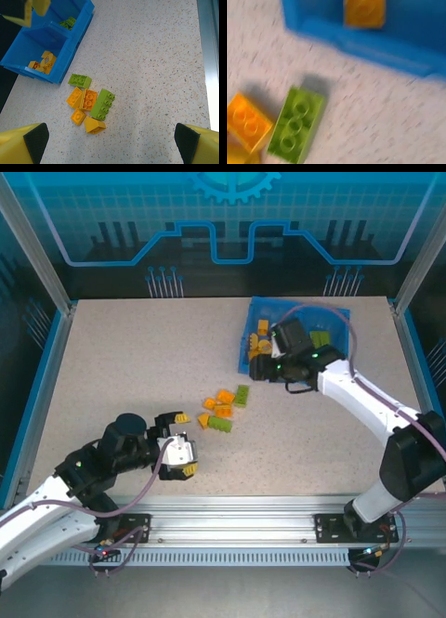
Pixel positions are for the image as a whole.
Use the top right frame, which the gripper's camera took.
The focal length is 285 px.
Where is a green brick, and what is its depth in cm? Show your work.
Location: (296, 125)
Opposite edges: (284, 160), (310, 90)
Size in pixels = sqrt((310 - 284)^2 + (160 - 90)^2) = 75 px
Physical size: about 6.4 cm
Depth = focal length * physical size / size in pixels = 285 * 6.4 / 75 = 24.3 cm
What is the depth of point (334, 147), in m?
0.254
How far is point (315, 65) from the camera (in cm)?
26.8
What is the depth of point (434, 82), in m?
0.233
